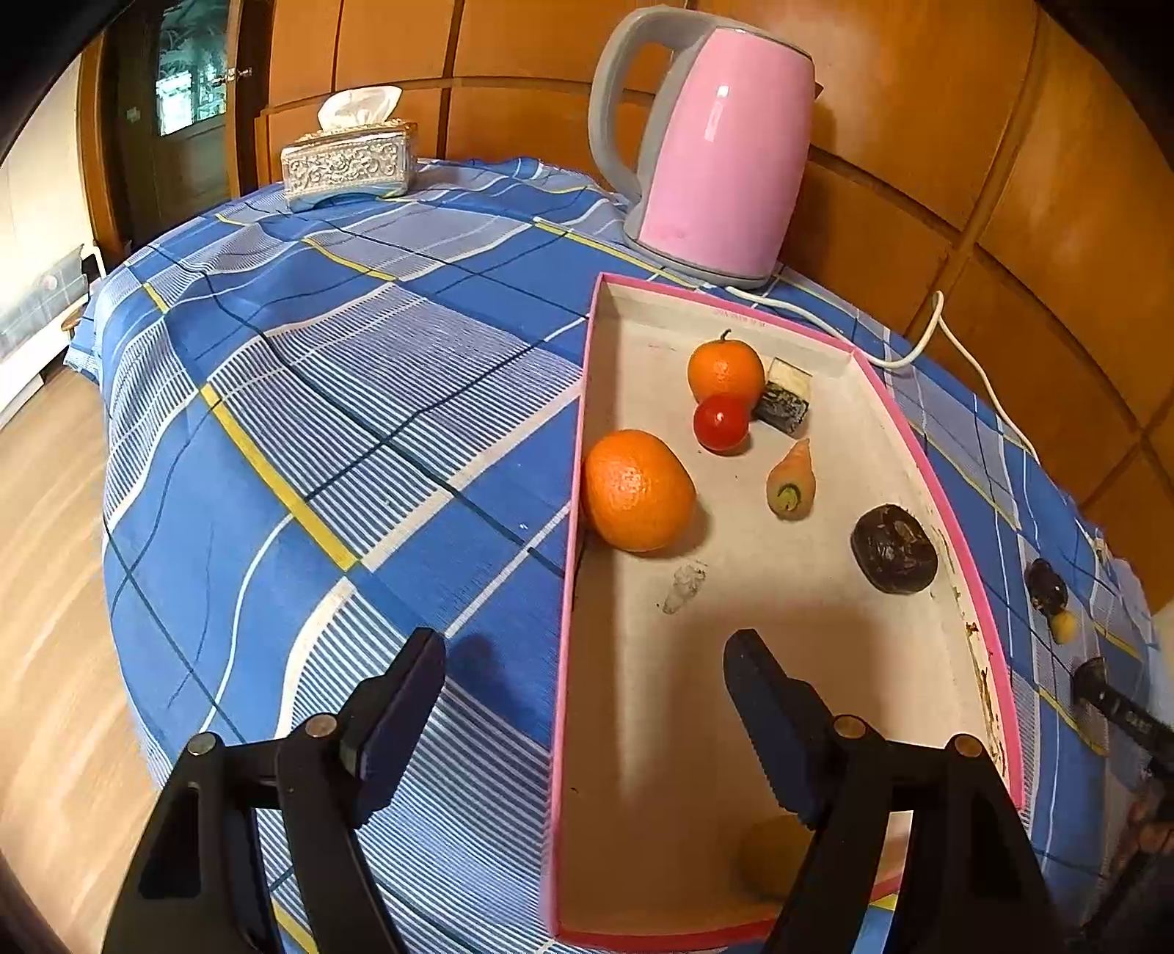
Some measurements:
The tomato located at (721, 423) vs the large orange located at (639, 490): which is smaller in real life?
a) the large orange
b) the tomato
b) the tomato
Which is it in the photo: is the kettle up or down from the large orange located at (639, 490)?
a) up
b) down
a) up
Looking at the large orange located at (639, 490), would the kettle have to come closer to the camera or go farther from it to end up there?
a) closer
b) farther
a) closer
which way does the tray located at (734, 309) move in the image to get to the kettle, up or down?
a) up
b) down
a) up
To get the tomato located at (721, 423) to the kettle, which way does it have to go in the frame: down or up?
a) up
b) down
a) up
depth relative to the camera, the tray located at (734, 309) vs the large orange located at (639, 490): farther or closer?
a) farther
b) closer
a) farther
